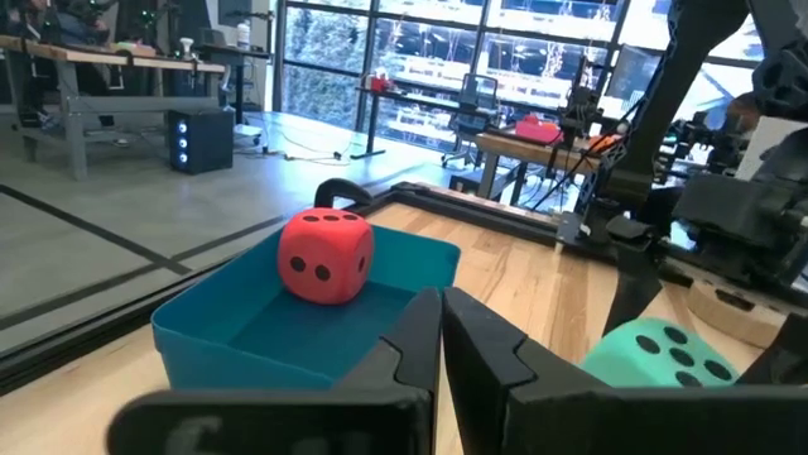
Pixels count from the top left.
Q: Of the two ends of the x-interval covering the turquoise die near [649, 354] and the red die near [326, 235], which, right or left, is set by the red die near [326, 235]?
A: left
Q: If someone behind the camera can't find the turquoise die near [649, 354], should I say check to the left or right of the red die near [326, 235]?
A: right
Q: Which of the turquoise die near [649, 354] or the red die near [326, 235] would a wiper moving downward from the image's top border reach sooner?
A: the red die
